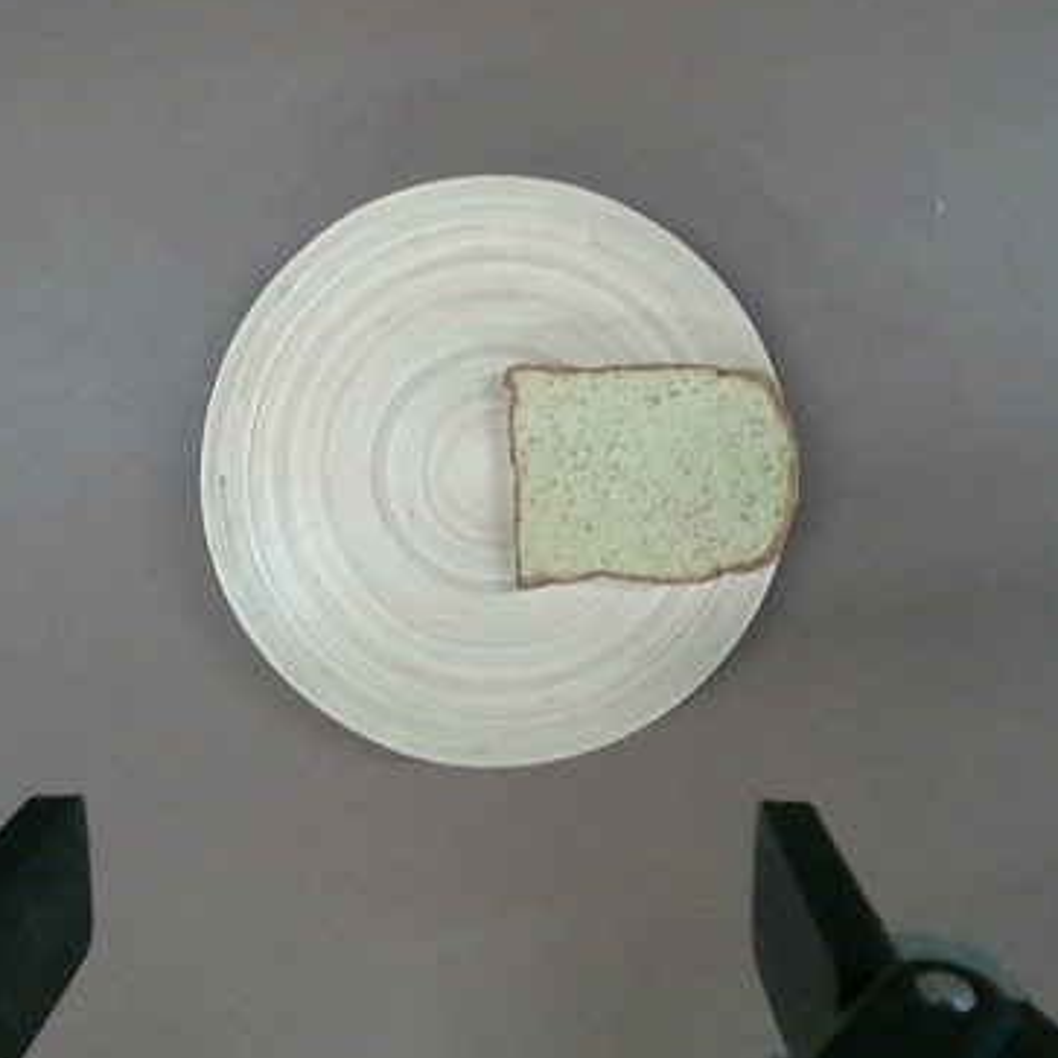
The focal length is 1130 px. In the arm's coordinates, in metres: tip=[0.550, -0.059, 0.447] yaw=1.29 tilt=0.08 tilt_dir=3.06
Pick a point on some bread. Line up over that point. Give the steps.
Bread: at (654, 470)
Going straight down, the gripper lands at: (490, 552)
Offset right in the picture ≈ 0.084 m
Offset up in the picture ≈ 0.043 m
Picture right, in the arm's axes = (cos(yaw), sin(yaw)) = (cos(1.29), sin(1.29)) = (0.277, 0.961)
Picture up, in the arm's axes = (-sin(yaw), cos(yaw)) = (-0.961, 0.277)
Move = offset right × picture right + offset up × picture up = 0.084 × (0.277, 0.961) + 0.043 × (-0.961, 0.277) = (-0.018, 0.093) m
Target = tip + move = (0.550, -0.059) + (-0.018, 0.093) = (0.532, 0.034) m
Distance to move = √((-0.018)² + 0.093²) = 0.095 m
Lined up already (within 0.02 m)? 0.095 ≥ 0.02, so no
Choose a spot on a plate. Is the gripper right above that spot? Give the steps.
Plate: at (357, 485)
Going straight down, the gripper lands at: (490, 552)
Offset right in the picture ≈ -0.070 m
Offset up in the picture ≈ 0.037 m
Picture right, in the arm's axes = (cos(yaw), sin(yaw)) = (cos(1.29), sin(1.29)) = (0.277, 0.961)
Picture up, in the arm's axes = (-sin(yaw), cos(yaw)) = (-0.961, 0.277)
Move = offset right × picture right + offset up × picture up = -0.070 × (0.277, 0.961) + 0.037 × (-0.961, 0.277) = (-0.055, -0.057) m
Target = tip + move = (0.550, -0.059) + (-0.055, -0.057) = (0.495, -0.116) m
Distance to move = √((-0.055)² + (-0.057)²) = 0.079 m
Lined up (within 0.02 m)? 0.079 ≥ 0.02, so no
